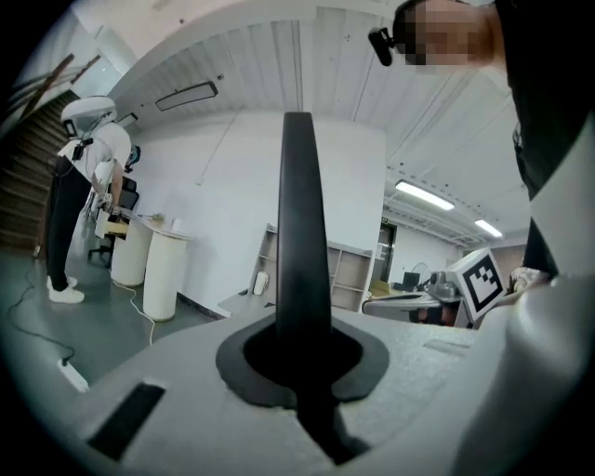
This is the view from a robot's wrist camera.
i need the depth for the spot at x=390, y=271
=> Around 350.6 cm.
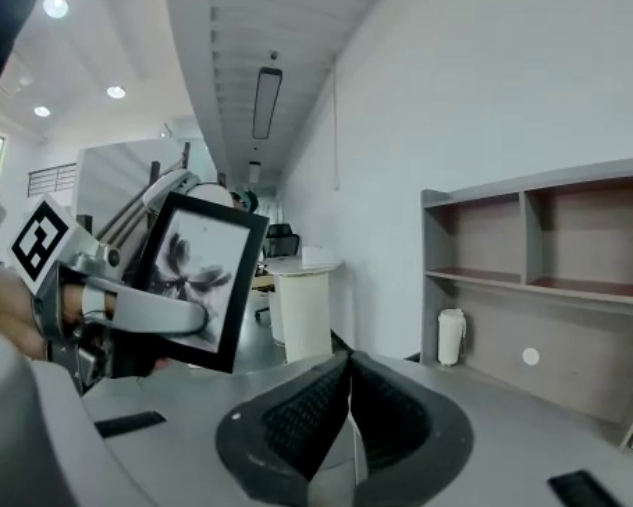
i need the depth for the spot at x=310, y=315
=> Around 117.6 cm.
